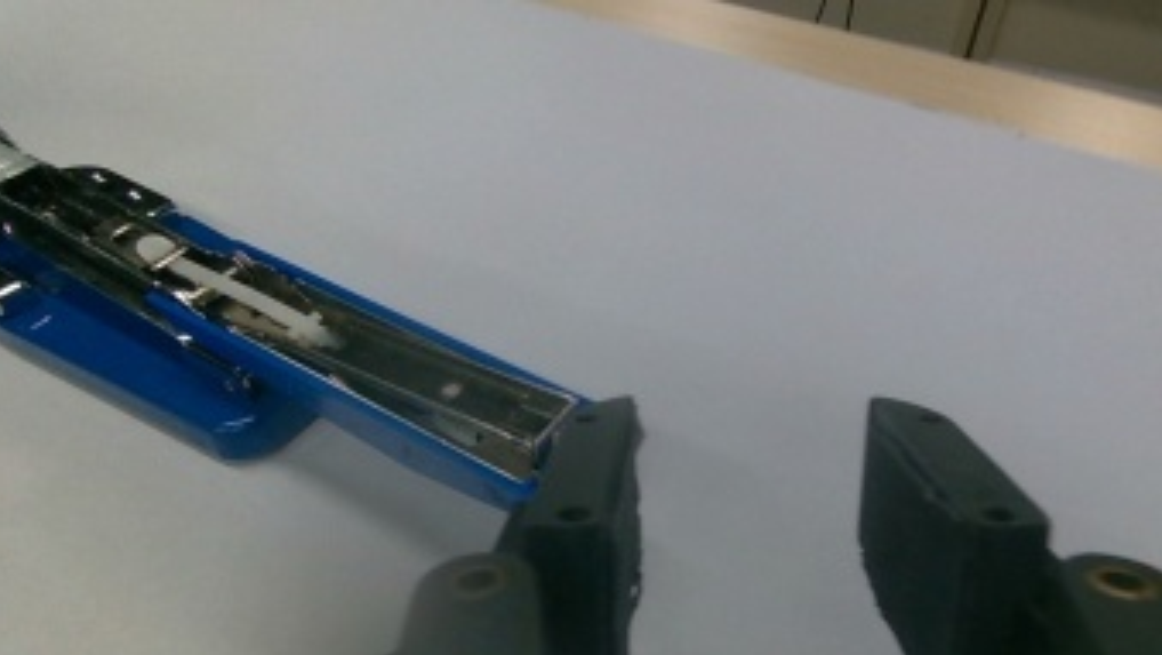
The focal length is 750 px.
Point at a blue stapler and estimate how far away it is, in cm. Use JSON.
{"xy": [238, 351], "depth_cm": 16.1}
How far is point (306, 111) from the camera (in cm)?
28.4
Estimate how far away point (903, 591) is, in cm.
8.3
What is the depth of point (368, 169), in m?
0.26
